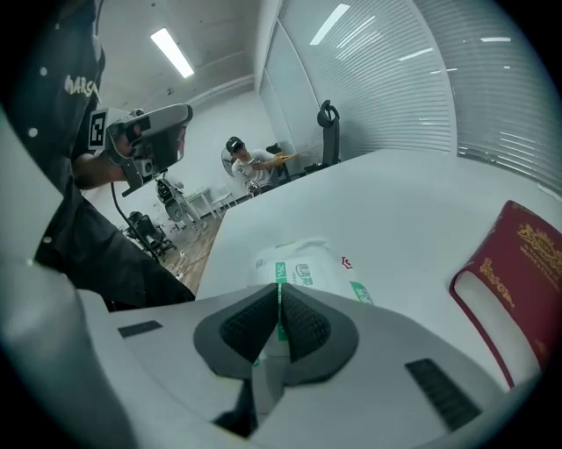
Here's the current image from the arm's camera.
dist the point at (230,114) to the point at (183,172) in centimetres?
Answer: About 184cm.
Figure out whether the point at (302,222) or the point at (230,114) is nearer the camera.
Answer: The point at (302,222).
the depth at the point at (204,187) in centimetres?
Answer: About 310cm.
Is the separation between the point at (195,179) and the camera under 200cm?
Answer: Nope.
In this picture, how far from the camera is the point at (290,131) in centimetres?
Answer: About 202cm.
